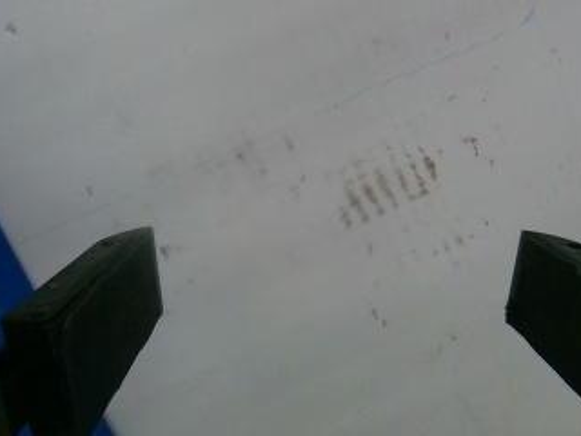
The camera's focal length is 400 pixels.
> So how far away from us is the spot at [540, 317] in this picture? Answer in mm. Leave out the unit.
85
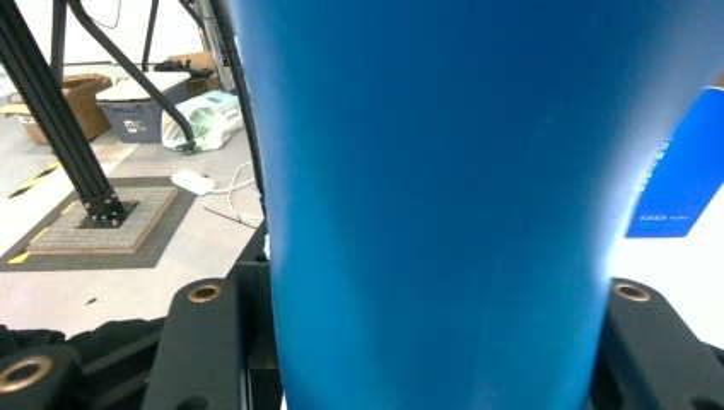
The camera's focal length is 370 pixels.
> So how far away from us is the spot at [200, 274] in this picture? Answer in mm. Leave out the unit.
1304
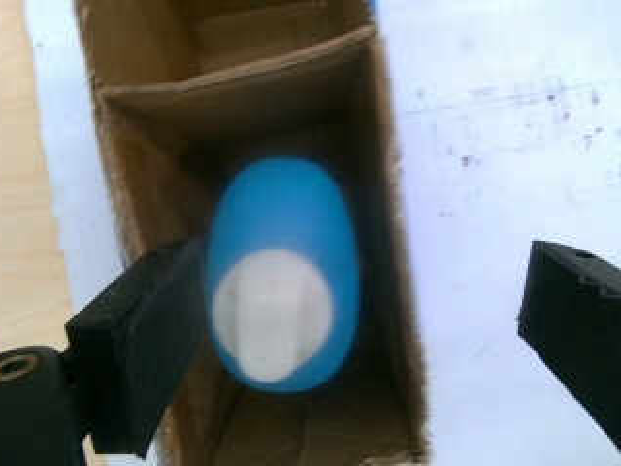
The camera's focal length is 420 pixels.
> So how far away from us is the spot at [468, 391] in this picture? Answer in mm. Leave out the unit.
311
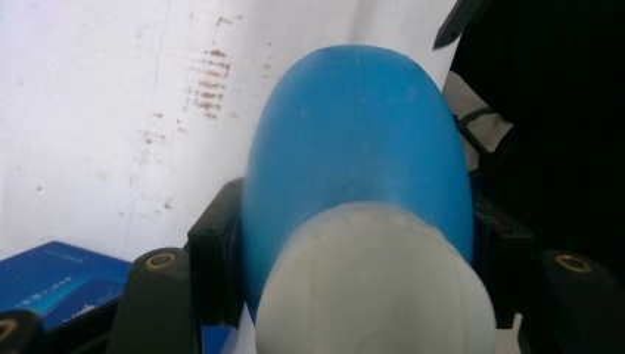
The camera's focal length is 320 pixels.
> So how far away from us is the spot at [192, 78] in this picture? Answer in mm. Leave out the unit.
346
